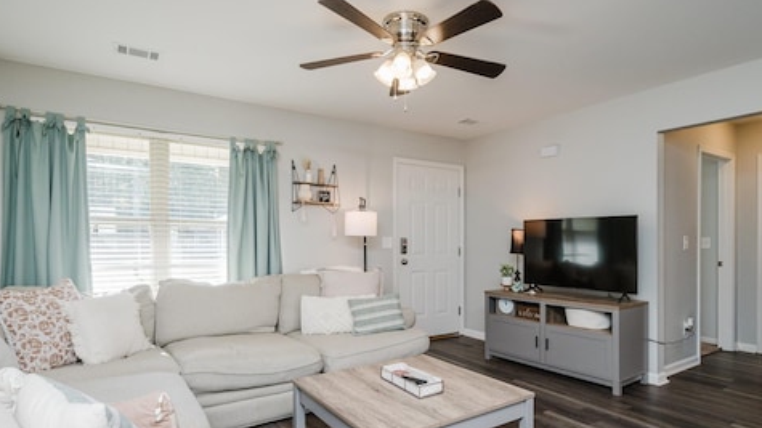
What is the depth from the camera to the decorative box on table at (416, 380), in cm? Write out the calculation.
Opposite edges: (380, 368), (442, 392)
Physical span across the line of sight ≈ 33.0 cm
Span in the image = √((442 - 380)² + (392 - 368)²) = 66 px
Focal length ≈ 460 px
Depth = focal length × physical span / span in the image = 460 × 33.0 / 66 = 230.0 cm
